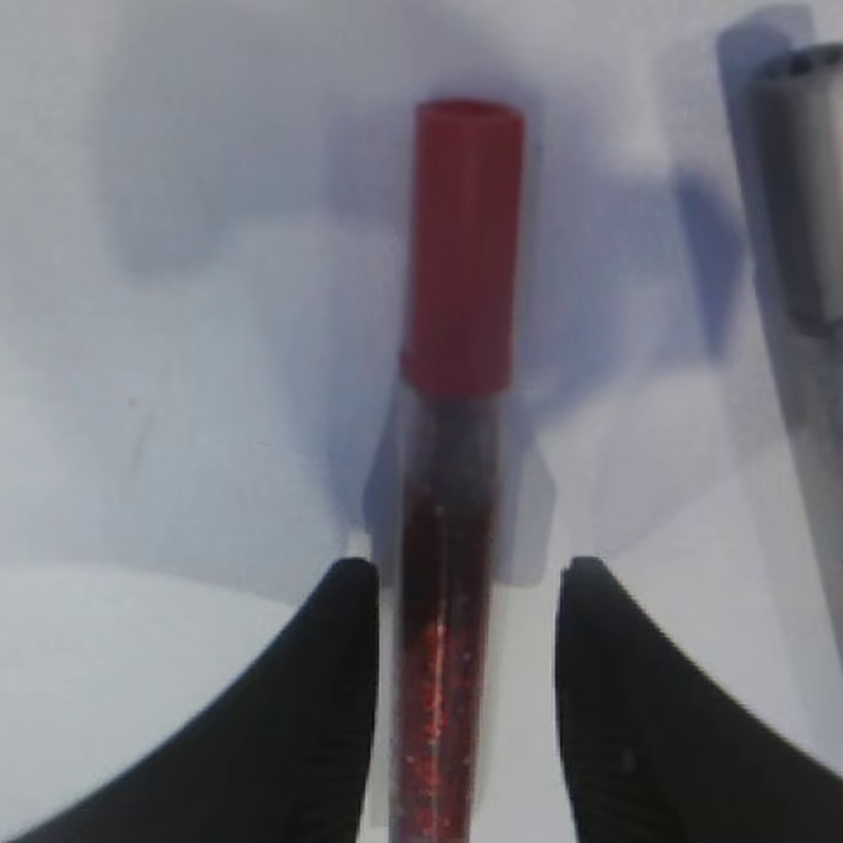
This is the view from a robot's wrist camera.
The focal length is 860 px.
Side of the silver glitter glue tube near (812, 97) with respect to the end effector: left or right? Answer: right
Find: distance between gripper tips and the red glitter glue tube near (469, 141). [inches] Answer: 2.6
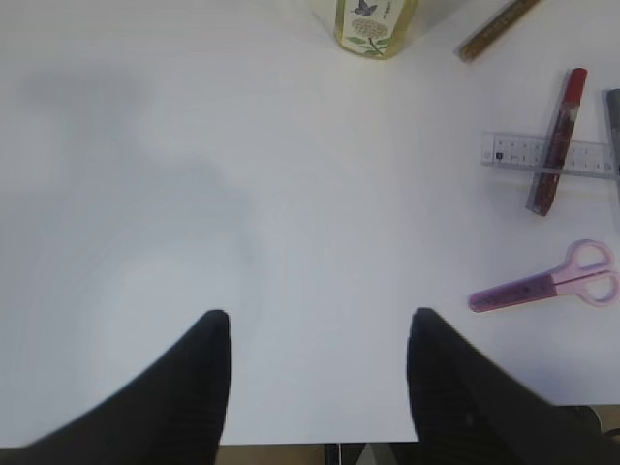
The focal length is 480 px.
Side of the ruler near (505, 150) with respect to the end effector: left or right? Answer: right
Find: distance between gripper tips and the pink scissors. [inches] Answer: 13.4
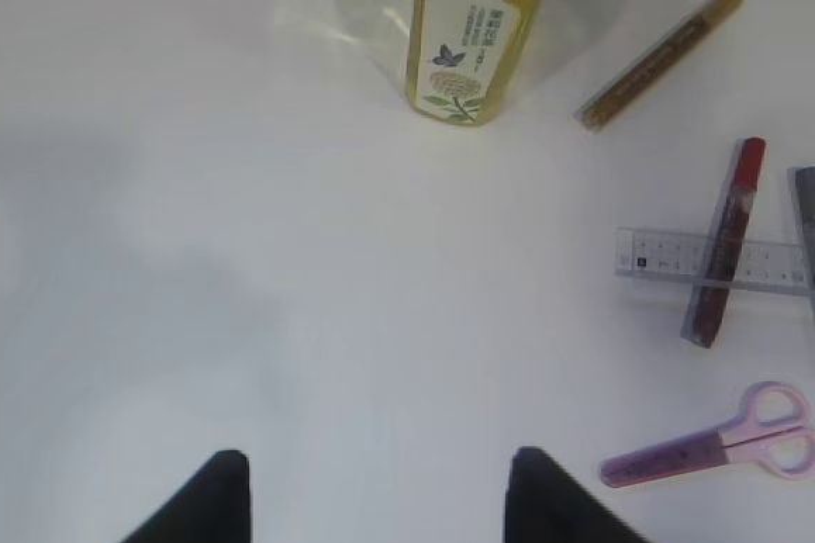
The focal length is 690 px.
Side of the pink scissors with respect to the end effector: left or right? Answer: right
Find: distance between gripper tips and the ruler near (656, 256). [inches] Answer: 13.5
